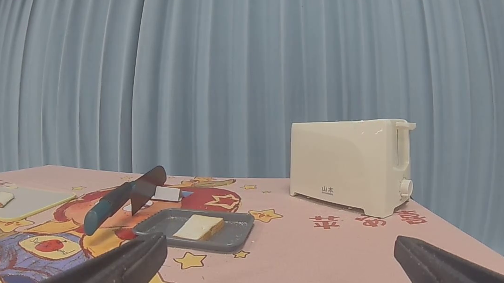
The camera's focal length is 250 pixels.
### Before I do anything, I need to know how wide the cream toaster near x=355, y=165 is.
14.8 cm

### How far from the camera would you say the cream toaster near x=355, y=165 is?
39.8 cm

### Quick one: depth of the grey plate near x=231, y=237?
29.8 cm

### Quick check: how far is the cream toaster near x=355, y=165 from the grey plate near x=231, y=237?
22.7 cm

